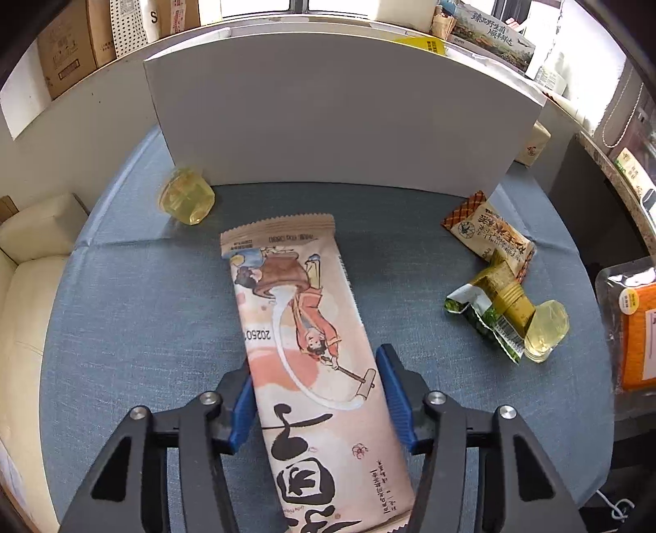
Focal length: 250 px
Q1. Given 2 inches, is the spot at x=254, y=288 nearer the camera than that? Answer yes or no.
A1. no

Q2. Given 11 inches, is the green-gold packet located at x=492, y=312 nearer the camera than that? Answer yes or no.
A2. yes

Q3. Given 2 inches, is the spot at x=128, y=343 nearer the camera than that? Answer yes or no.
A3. no

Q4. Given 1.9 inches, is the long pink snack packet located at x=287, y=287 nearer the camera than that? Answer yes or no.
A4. no

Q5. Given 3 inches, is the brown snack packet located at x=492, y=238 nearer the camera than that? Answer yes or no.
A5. no

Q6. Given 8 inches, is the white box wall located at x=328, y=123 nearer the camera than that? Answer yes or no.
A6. yes

